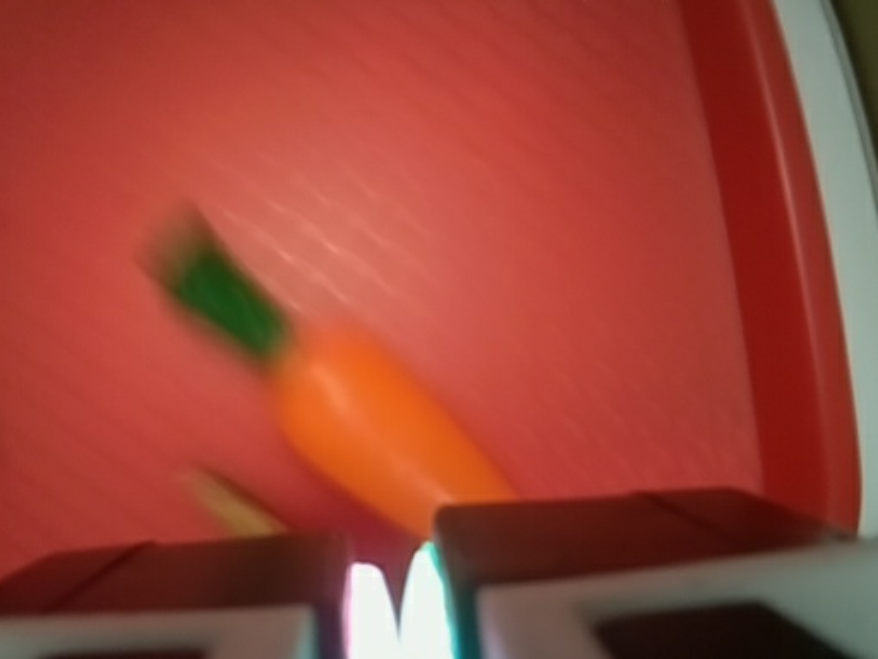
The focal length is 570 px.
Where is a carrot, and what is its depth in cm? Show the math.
Position in the image: (355, 414)
Edges: (282, 429), (373, 338)
Size in pixels = √((373 − 282)² + (429 − 338)²) = 129 px
Physical size ≈ 3.2 cm
Depth = focal length × physical size ÷ size in pixels = 570 × 3.2 ÷ 129 = 14.1 cm
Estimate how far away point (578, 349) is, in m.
0.152
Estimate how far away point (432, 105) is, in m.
0.150
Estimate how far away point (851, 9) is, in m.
0.162
